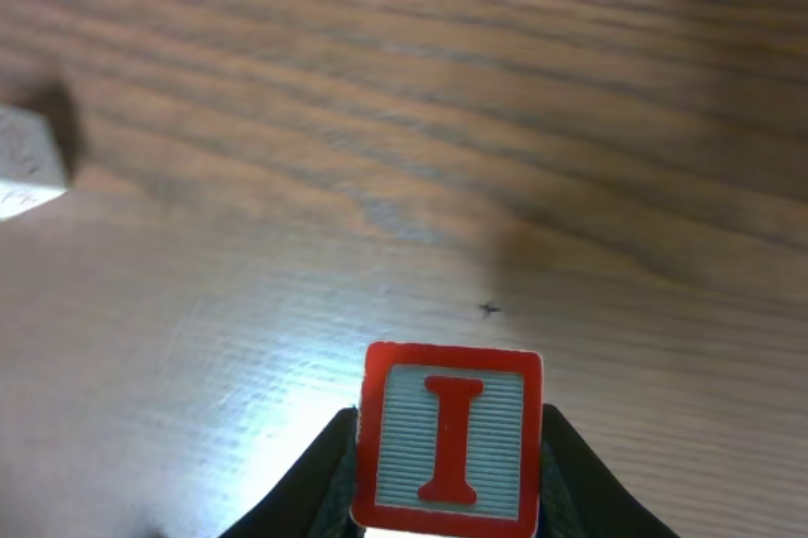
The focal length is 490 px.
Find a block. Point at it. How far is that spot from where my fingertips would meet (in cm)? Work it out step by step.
Where the fingertips would meet: at (436, 445), depth ≈ 9.5 cm
Block: at (14, 171), depth ≈ 15.7 cm
Forward = object depth - fingertip depth = 15.7 - 9.5 = 6.2 cm
Right of the fingertips ≈ -13.8 cm
Down from the fingertips ≈ -6.6 cm
Distance = sqrt(forward^2 + right^2 + down^2) = sqrt(6.2^2 + (-13.8)^2 + (-6.6)^2) = 16.5 cm
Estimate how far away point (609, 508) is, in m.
0.061
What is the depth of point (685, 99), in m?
0.153
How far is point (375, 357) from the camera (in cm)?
8.2
